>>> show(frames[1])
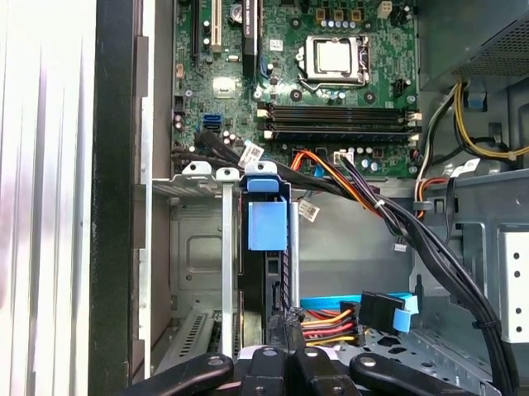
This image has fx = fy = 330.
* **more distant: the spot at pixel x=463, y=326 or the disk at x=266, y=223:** The spot at pixel x=463, y=326.
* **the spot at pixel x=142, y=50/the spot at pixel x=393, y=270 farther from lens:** The spot at pixel x=393, y=270.
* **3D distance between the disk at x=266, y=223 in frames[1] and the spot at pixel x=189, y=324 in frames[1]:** 15.5 centimeters.
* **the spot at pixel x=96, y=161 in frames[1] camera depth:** 15.4 centimeters.
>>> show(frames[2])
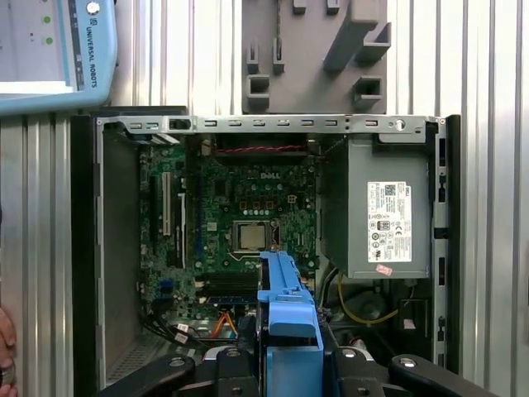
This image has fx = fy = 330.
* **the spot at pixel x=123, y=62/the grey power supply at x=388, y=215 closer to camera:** The grey power supply at x=388, y=215.
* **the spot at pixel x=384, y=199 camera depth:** 31.4 centimeters.
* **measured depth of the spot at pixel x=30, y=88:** 43.6 centimeters.
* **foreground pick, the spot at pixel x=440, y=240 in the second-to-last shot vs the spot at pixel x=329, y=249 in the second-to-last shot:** The spot at pixel x=440, y=240 in the second-to-last shot.
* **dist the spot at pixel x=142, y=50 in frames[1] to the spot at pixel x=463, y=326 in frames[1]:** 30.5 centimeters.
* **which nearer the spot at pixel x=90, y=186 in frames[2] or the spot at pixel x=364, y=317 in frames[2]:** The spot at pixel x=90, y=186 in frames[2].
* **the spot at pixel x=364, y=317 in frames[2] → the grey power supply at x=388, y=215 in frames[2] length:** 20.8 centimeters.
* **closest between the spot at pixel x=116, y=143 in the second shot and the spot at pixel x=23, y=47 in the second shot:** The spot at pixel x=116, y=143 in the second shot.
